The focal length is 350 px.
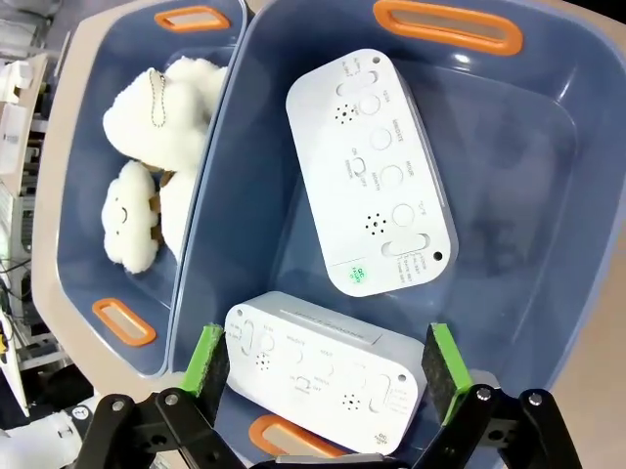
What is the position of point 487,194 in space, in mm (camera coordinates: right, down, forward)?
(108, -28, 202)

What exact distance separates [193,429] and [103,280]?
1.035 ft

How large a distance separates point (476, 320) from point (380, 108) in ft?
0.470

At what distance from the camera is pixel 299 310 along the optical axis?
0.228 metres

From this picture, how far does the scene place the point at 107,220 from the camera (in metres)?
0.303

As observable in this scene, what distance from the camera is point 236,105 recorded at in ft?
0.605

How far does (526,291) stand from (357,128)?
143 mm

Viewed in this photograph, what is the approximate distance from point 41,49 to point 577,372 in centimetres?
545.8

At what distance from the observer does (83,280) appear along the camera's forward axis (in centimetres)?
31.1

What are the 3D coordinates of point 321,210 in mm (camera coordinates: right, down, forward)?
(4, -17, 196)

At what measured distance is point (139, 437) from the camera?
8.5 centimetres

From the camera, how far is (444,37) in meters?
0.164

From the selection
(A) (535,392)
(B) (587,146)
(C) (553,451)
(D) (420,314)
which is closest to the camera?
(C) (553,451)

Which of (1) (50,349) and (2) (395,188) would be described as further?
(1) (50,349)

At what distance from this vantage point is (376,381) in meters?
0.185

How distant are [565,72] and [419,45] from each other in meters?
0.090

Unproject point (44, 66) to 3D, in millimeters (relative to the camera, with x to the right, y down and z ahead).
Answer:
(-1118, -720, 1034)

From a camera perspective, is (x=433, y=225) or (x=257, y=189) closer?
(x=433, y=225)

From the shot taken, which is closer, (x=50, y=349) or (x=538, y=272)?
(x=538, y=272)

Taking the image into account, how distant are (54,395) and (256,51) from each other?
2.096 m

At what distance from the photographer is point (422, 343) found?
0.209 m

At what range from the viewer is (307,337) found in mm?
202

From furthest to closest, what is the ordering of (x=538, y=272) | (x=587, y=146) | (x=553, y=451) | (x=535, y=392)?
(x=538, y=272)
(x=587, y=146)
(x=535, y=392)
(x=553, y=451)
